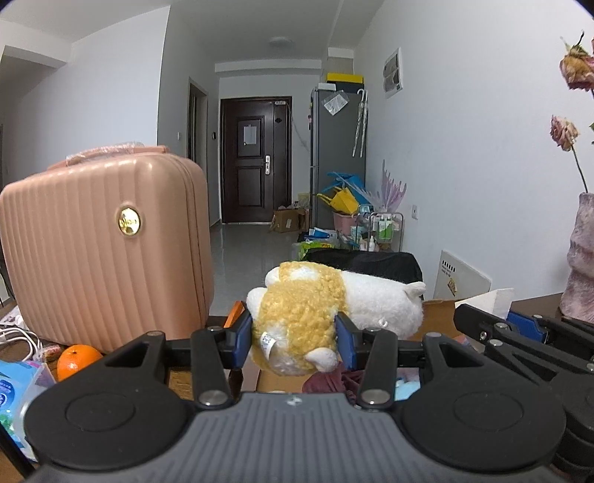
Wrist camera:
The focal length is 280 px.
From the lens, pixel column 522, row 362 is about 0.08 m away.
The nearer to the camera, of pixel column 479, row 219 and the glossy ribbed pink suitcase seen at column 108, row 245, is the glossy ribbed pink suitcase seen at column 108, row 245.
From the lens, pixel column 131, row 103 is about 2.01 m away.
The vector from the glossy ribbed pink suitcase seen at column 108, row 245 to pixel column 314, row 188 has a length of 2.67 m.
The camera is separated from pixel column 314, row 188 by 2.80 m.
From the viewpoint of this photo, pixel column 192, row 119 is 3.14 m away.
Comparing pixel column 146, row 93 with pixel column 313, row 74, the object at greater depth is pixel column 313, row 74.
